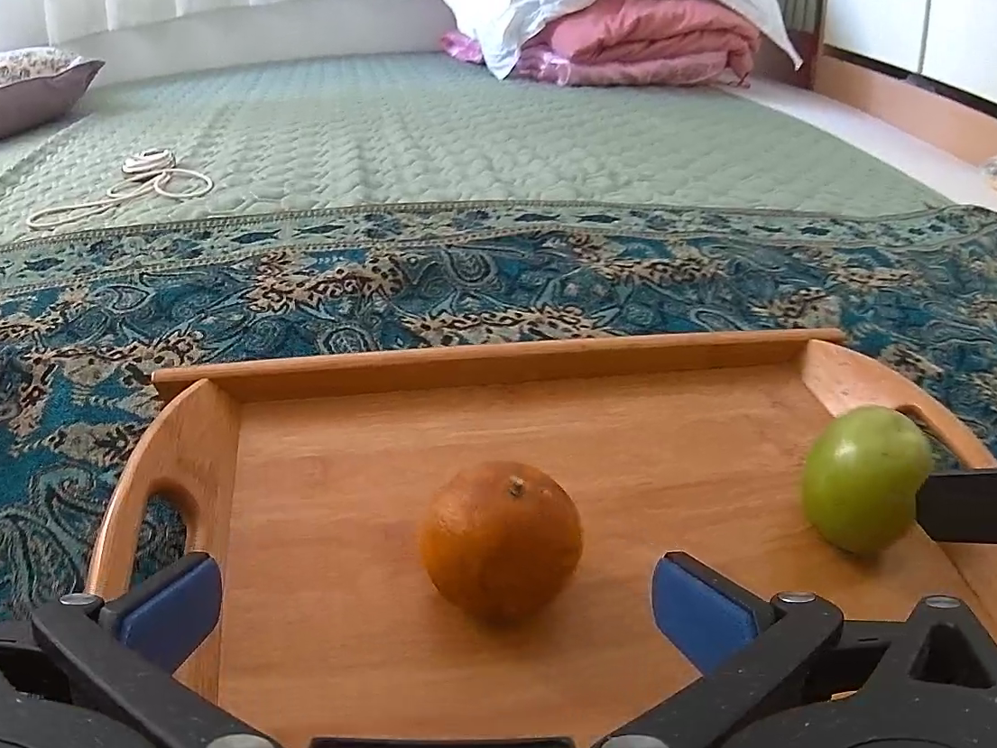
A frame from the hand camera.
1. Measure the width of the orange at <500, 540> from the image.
The estimated width of the orange at <500, 540> is 51 millimeters.
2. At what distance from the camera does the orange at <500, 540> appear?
The orange at <500, 540> has a depth from the camera of 198 millimeters.
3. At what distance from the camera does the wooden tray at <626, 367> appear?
In camera coordinates, the wooden tray at <626, 367> has a depth of 336 millimeters.
